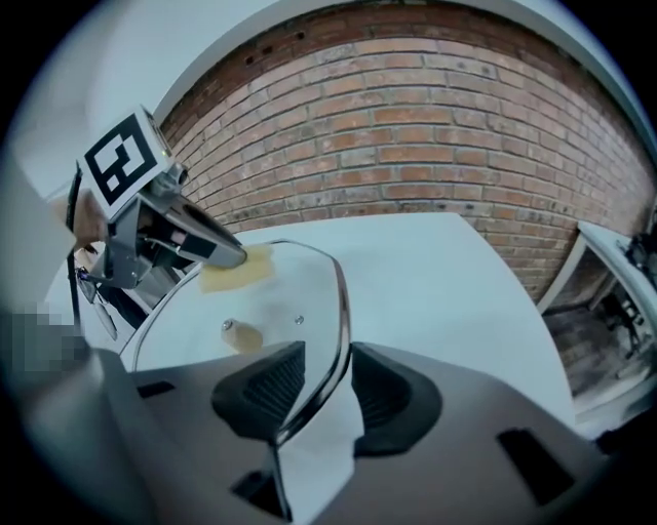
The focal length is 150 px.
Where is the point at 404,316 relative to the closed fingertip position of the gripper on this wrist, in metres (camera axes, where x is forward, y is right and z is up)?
(0.065, 0.097, -0.009)

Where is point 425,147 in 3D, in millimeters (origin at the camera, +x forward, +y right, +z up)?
(349, 282, 350)

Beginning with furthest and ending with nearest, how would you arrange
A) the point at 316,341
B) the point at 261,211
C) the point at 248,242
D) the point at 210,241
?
the point at 261,211 → the point at 248,242 → the point at 316,341 → the point at 210,241

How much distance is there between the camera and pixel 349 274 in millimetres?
251

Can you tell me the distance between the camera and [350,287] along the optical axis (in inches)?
9.00

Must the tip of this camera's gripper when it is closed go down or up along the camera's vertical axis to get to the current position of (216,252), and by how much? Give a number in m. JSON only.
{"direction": "up", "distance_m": 0.066}

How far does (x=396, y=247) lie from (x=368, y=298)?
13.3cm

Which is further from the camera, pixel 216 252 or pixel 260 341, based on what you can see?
pixel 260 341

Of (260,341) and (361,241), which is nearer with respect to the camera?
(260,341)

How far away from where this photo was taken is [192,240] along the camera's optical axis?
117 mm

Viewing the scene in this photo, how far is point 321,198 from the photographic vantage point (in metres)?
0.538

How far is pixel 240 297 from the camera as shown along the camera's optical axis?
25.8cm

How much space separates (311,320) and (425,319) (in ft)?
0.463

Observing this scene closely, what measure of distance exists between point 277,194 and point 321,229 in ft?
0.981

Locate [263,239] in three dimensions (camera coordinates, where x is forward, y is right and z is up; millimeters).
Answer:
(456, -207, 80)

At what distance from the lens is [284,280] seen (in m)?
0.273

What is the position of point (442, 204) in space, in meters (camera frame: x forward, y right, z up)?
(0.436, 0.381, 0.205)

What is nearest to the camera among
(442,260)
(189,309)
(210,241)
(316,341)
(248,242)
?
(210,241)

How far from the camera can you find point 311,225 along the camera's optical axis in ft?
1.497

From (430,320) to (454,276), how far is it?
0.092 meters

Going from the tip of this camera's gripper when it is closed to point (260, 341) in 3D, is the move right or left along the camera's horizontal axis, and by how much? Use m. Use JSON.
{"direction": "left", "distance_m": 0.082}

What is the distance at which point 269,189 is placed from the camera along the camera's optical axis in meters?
0.558

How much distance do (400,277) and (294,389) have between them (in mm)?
199

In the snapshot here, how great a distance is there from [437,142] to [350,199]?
33.5 cm

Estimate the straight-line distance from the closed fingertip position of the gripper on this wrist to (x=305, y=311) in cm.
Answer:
10.6

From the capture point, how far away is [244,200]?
0.613 m

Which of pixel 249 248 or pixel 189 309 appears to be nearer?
pixel 249 248
